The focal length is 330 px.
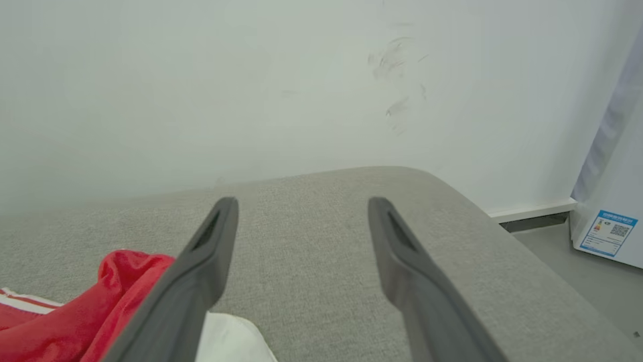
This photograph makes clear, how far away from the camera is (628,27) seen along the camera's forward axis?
68.6 cm

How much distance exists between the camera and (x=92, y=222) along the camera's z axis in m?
0.343

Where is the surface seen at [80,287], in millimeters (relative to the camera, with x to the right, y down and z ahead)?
(-200, 89, 253)

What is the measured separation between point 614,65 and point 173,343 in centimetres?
96.9

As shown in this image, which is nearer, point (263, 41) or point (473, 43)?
point (263, 41)

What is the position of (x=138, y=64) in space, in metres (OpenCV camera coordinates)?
(-0.283, -0.182, 0.489)

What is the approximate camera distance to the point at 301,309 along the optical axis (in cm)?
24.5

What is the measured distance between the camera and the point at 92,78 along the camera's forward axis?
481mm

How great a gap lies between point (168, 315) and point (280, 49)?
1.736 feet

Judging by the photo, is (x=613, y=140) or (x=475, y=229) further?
(x=613, y=140)

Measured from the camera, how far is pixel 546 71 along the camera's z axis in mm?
684

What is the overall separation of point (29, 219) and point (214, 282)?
42.0 centimetres

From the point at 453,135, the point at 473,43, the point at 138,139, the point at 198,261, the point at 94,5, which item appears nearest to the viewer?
the point at 198,261

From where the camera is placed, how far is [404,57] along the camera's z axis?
1.952 feet

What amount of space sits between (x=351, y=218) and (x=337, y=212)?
0.063ft

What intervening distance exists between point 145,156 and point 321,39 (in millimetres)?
363

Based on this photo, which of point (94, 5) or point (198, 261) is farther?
point (94, 5)

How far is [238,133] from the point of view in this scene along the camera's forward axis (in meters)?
0.578

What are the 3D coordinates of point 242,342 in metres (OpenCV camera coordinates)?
(-0.050, 0.102, 0.202)

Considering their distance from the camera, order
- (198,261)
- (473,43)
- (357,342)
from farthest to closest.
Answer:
1. (473,43)
2. (357,342)
3. (198,261)

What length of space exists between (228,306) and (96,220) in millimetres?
217

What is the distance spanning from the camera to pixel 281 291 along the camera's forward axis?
10.15 inches

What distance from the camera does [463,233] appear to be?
0.337 m
